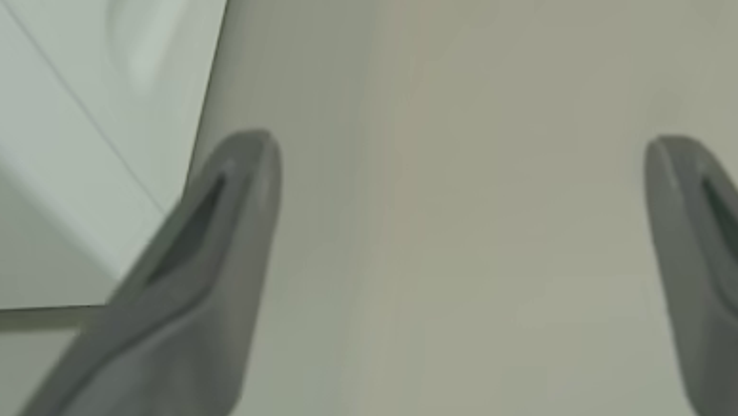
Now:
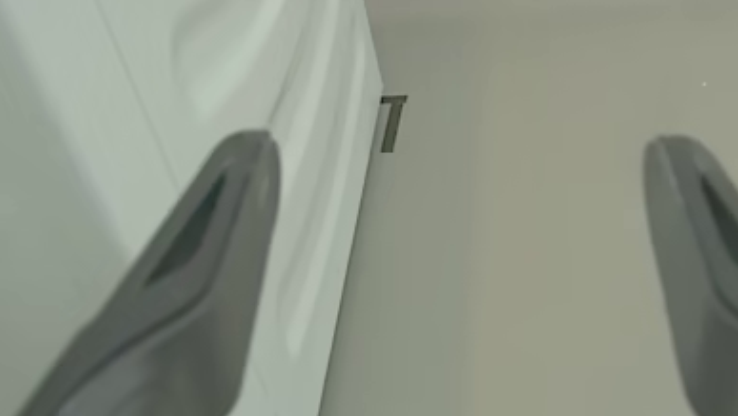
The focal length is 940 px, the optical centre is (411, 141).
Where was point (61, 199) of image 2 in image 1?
out of view
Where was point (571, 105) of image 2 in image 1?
out of view
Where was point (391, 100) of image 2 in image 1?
out of view
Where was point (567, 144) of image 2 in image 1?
out of view
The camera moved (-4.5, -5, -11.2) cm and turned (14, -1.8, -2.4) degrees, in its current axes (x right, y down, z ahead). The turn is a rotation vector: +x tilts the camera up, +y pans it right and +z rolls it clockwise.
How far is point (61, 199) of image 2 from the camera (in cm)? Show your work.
Same point in image 1: out of view, so can't triangulate
Depth ~ 36.8 cm
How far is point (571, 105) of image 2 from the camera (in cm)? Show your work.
Same point in image 1: out of view, so can't triangulate
Depth ~ 86.9 cm
